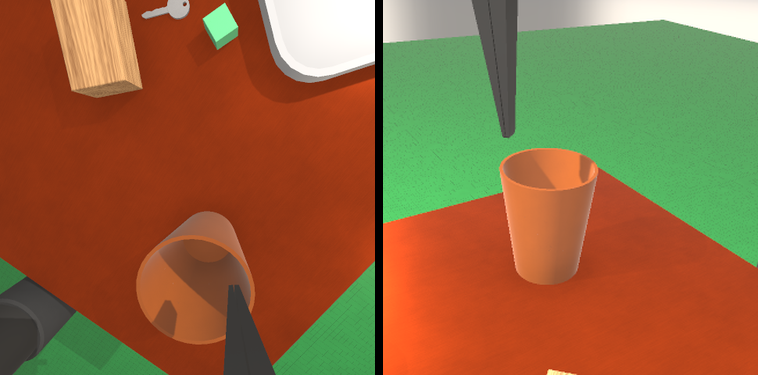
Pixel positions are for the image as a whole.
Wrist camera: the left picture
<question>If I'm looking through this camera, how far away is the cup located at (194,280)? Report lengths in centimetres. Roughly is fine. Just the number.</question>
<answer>27</answer>
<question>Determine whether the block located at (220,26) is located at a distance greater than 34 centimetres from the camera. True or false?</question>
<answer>false</answer>
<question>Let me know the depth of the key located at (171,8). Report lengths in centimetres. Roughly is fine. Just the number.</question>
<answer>26</answer>
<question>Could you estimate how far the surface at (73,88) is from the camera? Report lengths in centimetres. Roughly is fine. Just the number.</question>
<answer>25</answer>
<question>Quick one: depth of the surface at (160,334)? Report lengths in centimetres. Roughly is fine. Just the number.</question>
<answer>34</answer>
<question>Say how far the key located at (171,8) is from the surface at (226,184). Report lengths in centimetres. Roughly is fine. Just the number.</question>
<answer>18</answer>
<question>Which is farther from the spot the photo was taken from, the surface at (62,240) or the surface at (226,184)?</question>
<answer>surface at (62,240)</answer>
